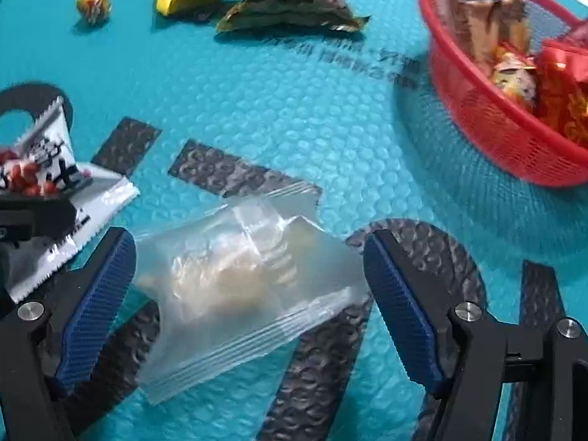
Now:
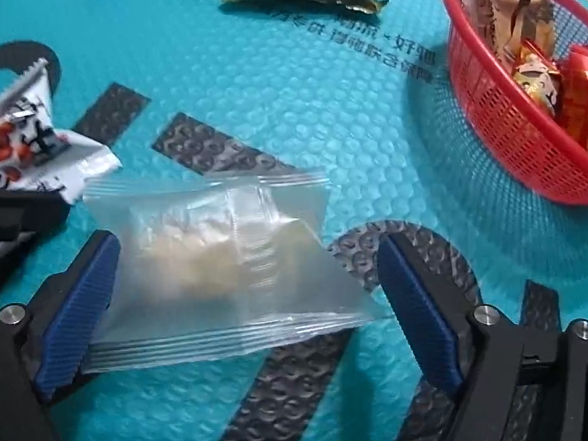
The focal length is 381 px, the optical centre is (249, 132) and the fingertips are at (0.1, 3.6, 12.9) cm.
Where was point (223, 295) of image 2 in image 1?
[247, 297]
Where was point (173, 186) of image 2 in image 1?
[192, 206]
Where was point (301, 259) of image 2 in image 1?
[315, 260]
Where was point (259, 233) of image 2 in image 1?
[270, 235]
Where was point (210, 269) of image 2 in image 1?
[234, 276]
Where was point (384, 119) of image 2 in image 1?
[376, 128]
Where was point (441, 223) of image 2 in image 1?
[437, 217]
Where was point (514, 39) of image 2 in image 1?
[490, 40]
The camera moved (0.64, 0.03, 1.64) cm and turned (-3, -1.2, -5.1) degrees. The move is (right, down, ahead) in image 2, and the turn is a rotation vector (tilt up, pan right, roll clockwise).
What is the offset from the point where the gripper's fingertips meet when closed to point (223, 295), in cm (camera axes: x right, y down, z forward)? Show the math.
In image 1: (247, 297)
Lens distortion: too large to triangulate
Depth by eye ~ 11.9 cm
Right of the camera ~ -0.9 cm
Down from the camera ~ 5.4 cm
From the fingertips = (right, down, depth) - fingertips = (-0.9, 5.4, 11.9) - (0.1, 3.6, 12.9) = (-1.0, 1.8, -1.0) cm
Between the fingers? maybe
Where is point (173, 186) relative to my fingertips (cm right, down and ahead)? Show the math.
In image 1: (192, 206)
Lens distortion: small
Without the rotation = (192, 206) rotated by (3, 1.2, 5.1) degrees = (195, 180)
Shift in x = 195 - 173 = 22 px
Pixels from centre = 195 - 249 = -54 px
Depth = (focal length * move right - pixels from centre * move ahead) / shift = (381 * 0.64 - (-54) * 1.64) / 22 = (243.84 - (-88.56)) / 22 = 332.4 / 22 = 15.1 cm
Right of the camera = (x - centre x) * depth / focal length = (173 - 249) * 15.1 / 381 = -3.0 cm
Down from the camera = (y - centre y) * depth / focal length = (186 - 132) * 15.1 / 381 = 2.1 cm
From the fingertips = (right, down, depth) - fingertips = (-3.0, 2.1, 15.1) - (0.1, 3.6, 12.9) = (-3.1, -1.5, 2.2) cm
Between the fingers? no
